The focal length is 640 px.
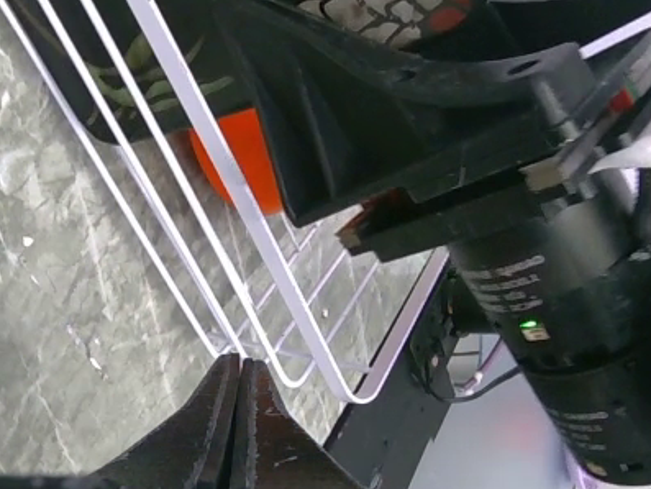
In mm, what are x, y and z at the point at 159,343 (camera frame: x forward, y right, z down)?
(353, -93, 56)

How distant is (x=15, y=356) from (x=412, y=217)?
196mm

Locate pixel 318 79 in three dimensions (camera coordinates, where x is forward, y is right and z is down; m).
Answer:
(0.200, -0.002, -0.050)

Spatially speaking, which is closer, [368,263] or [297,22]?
[297,22]

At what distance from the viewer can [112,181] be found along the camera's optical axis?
0.31m

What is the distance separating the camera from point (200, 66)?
0.25 metres

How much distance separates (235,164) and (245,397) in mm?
144

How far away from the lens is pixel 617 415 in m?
0.20

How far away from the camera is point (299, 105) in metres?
0.21

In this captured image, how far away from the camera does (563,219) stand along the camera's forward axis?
0.612ft

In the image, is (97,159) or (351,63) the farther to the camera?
(97,159)

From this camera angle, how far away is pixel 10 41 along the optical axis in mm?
294

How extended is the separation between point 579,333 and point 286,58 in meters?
0.12

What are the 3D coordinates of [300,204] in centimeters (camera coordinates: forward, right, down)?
(21.7, -0.9, -1.3)

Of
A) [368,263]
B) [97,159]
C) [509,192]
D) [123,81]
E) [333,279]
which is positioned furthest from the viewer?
[368,263]

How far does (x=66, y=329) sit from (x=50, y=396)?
0.110ft

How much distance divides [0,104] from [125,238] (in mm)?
91

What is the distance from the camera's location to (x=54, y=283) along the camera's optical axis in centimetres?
30.1

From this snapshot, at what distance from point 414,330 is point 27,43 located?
40.8 centimetres

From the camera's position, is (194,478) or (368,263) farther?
(368,263)

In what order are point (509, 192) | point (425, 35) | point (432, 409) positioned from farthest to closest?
point (432, 409) > point (425, 35) > point (509, 192)

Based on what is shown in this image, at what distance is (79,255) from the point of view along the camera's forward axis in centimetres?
31.4

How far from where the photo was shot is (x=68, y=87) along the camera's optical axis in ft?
0.90
